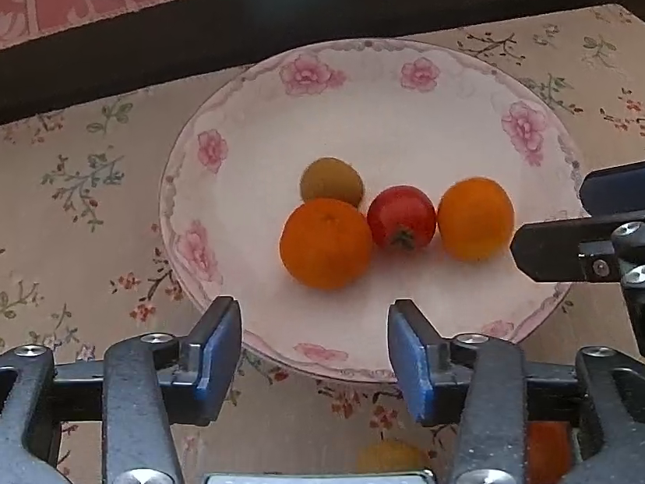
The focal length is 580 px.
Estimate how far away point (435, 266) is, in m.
0.239
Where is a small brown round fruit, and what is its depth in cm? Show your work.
Pixel: (329, 177)
Edge pixels: (301, 177), (363, 184)
Span in the image = √((363 - 301)² + (184 - 177)²) = 62 px
True span ≈ 2.6 cm
Distance = focal length · true span / span in the image = 580 · 2.6 / 62 = 24.3 cm
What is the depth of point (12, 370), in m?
0.087
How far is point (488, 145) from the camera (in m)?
0.273
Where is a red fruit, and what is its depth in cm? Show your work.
Pixel: (399, 216)
Edge pixels: (367, 218), (435, 218)
Span in the image = 435 - 367 = 68 px
True span ≈ 2.8 cm
Distance = focal length · true span / span in the image = 580 · 2.8 / 68 = 23.9 cm
